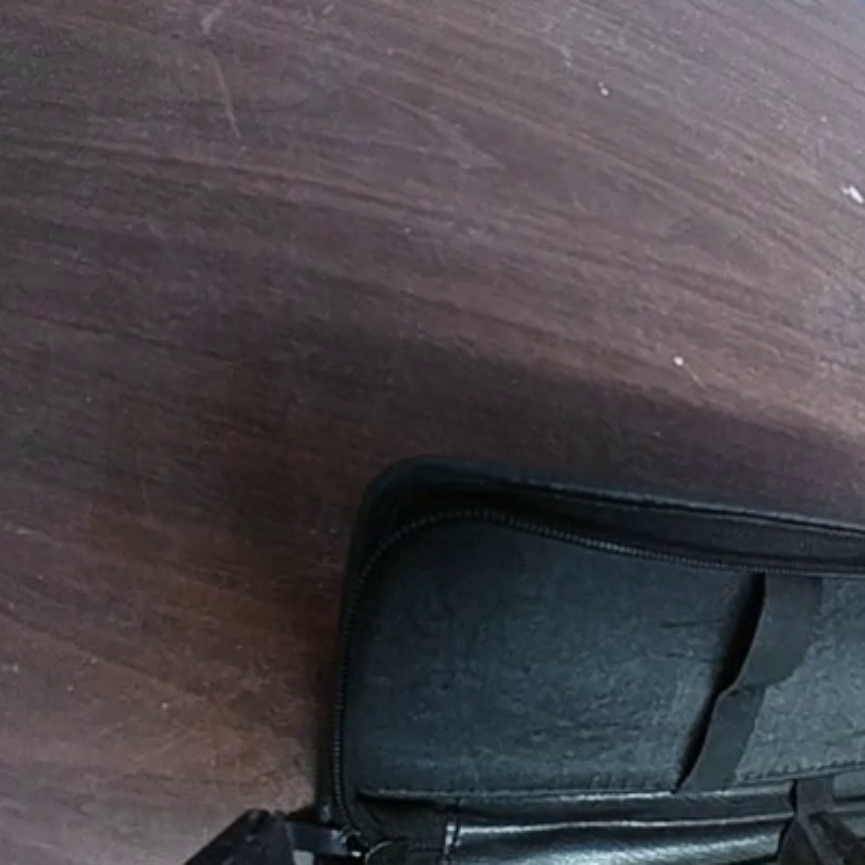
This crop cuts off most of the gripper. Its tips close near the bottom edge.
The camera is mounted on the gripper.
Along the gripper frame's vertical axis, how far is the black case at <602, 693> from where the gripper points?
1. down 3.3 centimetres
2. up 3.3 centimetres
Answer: 1. down 3.3 centimetres
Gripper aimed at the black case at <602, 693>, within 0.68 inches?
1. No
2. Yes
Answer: 1. No
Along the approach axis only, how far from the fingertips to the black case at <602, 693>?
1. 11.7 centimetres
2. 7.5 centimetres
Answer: 2. 7.5 centimetres
